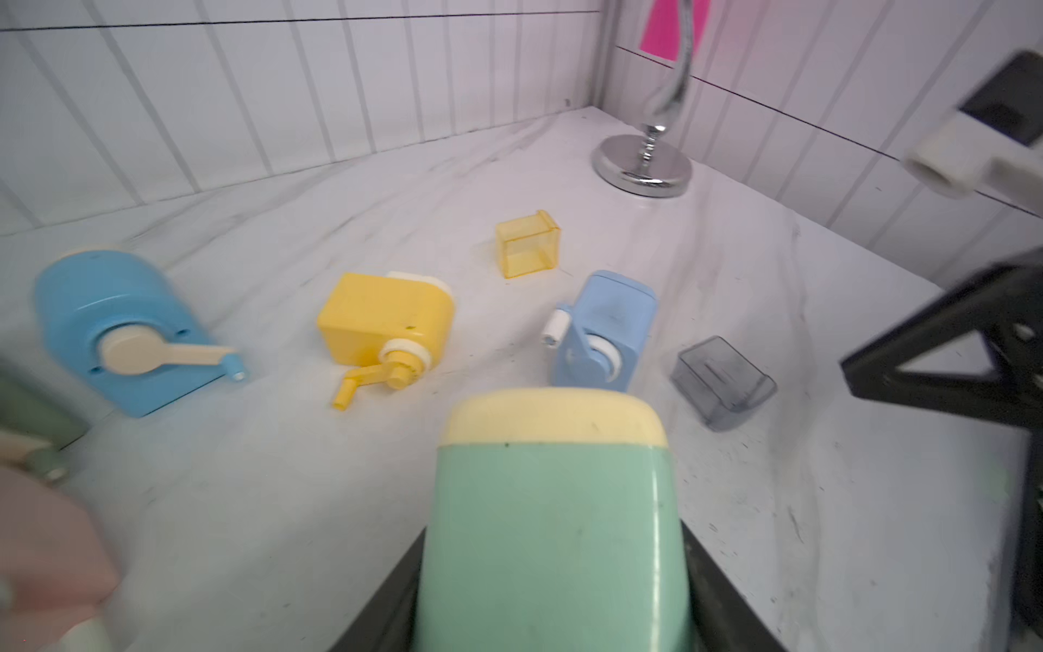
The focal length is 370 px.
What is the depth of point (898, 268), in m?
0.456
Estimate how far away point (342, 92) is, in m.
0.472
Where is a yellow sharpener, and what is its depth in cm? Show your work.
Location: (385, 318)
Opposite edges: (379, 276), (400, 388)
Span in pixels = sqrt((400 - 379)^2 + (388 - 276)^2) = 114 px
Real span ≈ 8.2 cm
Depth = focal length * real span / span in pixels = 370 * 8.2 / 114 = 26.6 cm
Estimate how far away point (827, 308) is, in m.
0.391
